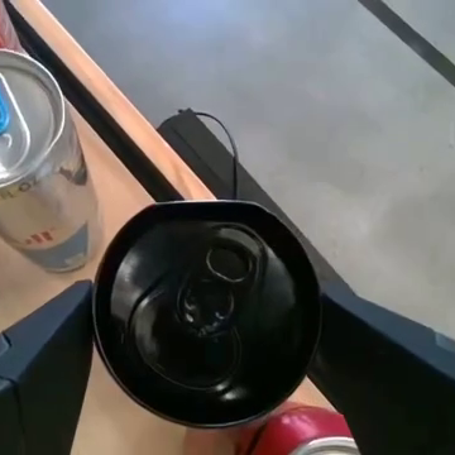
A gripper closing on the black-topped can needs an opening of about 2 inches.
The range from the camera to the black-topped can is 4 inches.
